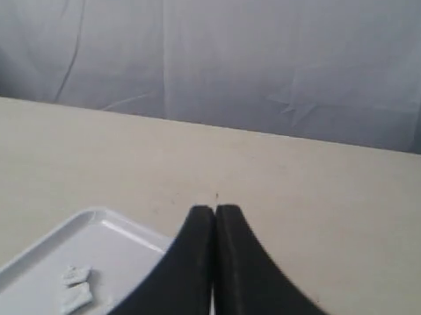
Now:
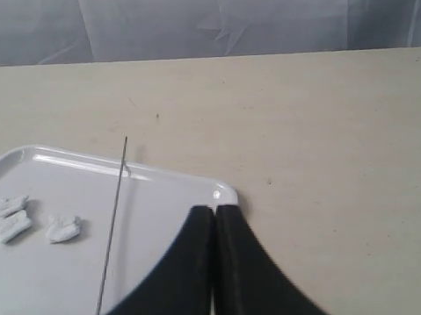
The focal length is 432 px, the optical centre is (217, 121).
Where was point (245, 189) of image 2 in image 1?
hidden
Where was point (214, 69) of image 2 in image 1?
[276, 151]
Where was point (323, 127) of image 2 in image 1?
[377, 246]
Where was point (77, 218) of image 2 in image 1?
hidden
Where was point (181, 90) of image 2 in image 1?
[242, 170]
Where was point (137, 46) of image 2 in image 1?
[207, 105]
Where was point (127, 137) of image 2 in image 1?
hidden
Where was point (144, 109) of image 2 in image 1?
[205, 185]
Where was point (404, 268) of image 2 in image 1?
out of view
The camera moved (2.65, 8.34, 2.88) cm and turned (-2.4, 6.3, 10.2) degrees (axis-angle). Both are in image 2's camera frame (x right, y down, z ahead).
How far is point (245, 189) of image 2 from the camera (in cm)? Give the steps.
Match in image 1: hidden, so can't triangulate
Estimated depth ≈ 40.7 cm
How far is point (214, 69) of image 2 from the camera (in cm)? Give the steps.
Match in image 1: (276, 151)
Lens distortion: small
Without the rotation = (276, 151) rotated by (2.4, -6.3, -10.2) degrees = (231, 126)
Disparity in y = 126 - 69 = 57 px
Pixels from centre = 126 - 121 = 5 px
Depth = (focal length × move down - pixels from centre × move ahead) / disparity = (432 × 8.34 - 5 × 2.88) / 57 = (3602.88 - 14.4) / 57 = 3588.48 / 57 = 63.0 cm
